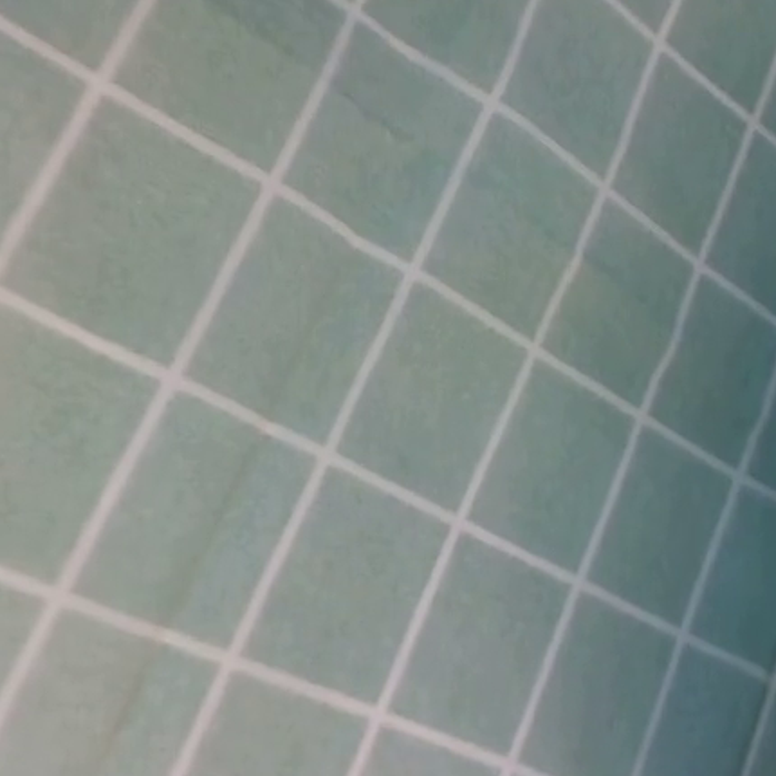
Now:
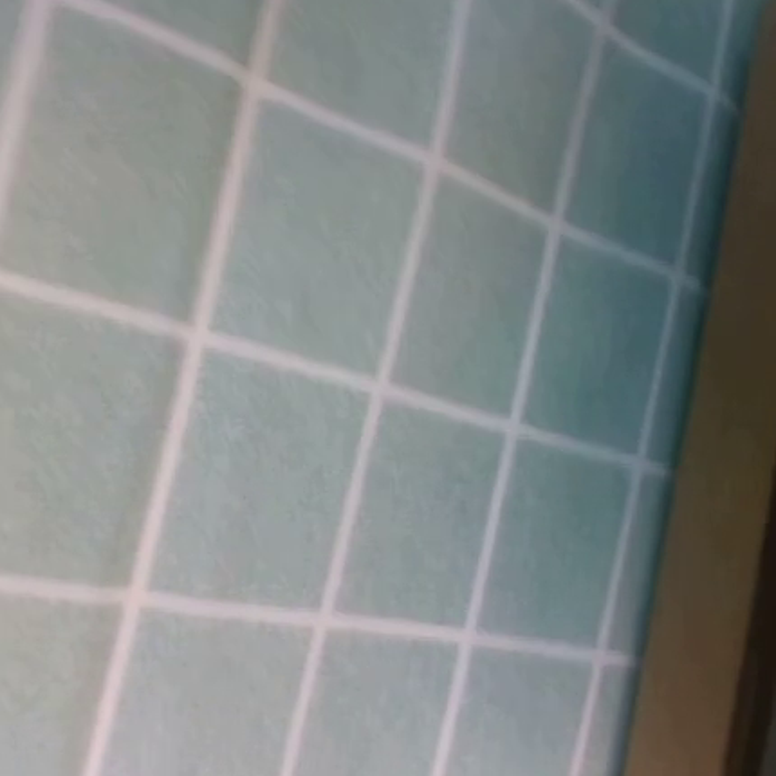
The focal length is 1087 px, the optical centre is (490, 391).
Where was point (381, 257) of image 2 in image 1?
out of view
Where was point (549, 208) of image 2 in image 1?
out of view
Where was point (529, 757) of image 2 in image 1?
out of view
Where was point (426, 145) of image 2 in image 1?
out of view
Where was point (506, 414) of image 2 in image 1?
out of view
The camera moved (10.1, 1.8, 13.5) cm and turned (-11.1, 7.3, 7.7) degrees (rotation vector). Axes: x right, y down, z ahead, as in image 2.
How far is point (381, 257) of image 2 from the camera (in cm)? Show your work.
Match in image 1: out of view, so can't triangulate
Depth by eye ≈ 24.0 cm
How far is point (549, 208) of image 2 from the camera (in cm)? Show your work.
Match in image 1: out of view, so can't triangulate
Depth by eye ≈ 27.2 cm
